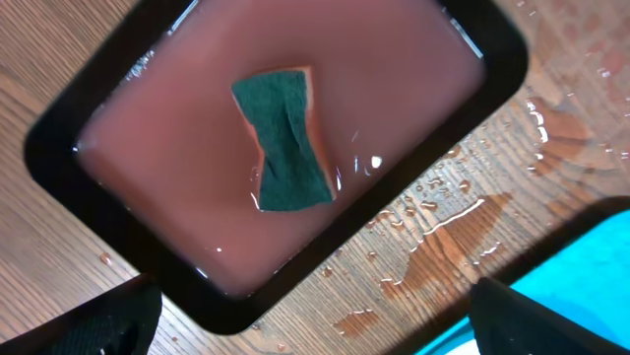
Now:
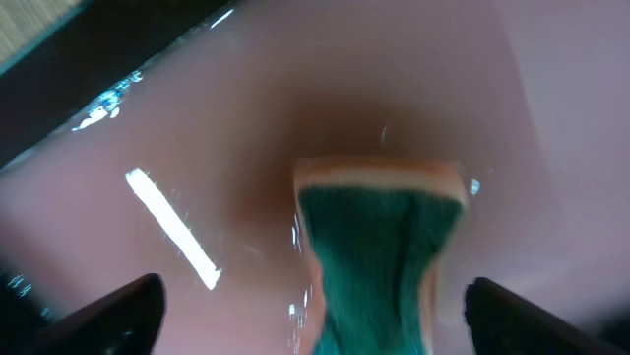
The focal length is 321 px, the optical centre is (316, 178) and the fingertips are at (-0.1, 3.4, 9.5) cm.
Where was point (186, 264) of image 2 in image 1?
[198, 161]
